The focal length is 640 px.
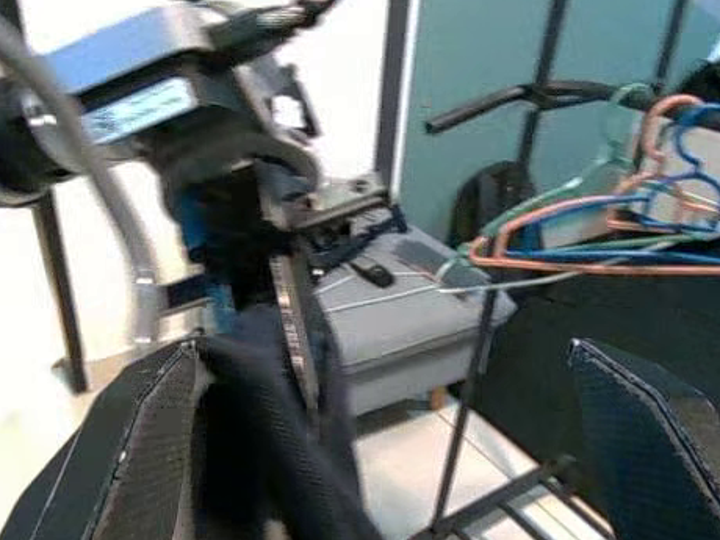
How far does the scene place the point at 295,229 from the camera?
24.2 centimetres

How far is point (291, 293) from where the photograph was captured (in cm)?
23.1

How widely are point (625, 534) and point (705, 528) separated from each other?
0.062 ft

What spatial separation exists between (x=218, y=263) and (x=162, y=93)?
7.2 cm

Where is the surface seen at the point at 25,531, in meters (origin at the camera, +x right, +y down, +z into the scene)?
(-0.037, 0.029, 0.067)

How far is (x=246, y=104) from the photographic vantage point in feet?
0.68

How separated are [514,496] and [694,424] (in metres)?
1.10

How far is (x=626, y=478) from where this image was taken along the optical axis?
0.298 feet

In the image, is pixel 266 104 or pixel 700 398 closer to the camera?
pixel 700 398

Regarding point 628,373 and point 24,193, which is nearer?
point 628,373

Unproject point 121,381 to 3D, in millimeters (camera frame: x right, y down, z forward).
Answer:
(-35, 16, 90)

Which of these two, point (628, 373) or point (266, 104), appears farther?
point (266, 104)

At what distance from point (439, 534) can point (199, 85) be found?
95.4cm

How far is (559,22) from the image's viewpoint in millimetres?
602

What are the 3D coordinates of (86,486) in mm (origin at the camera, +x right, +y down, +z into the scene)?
(-32, 25, 71)

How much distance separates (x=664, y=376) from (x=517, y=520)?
1.08 meters

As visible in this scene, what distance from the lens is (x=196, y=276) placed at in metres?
0.25

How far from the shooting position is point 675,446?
0.08 meters

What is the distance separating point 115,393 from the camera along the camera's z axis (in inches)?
3.43

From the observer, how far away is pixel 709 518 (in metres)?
0.07

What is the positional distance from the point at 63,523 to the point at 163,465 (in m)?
0.02
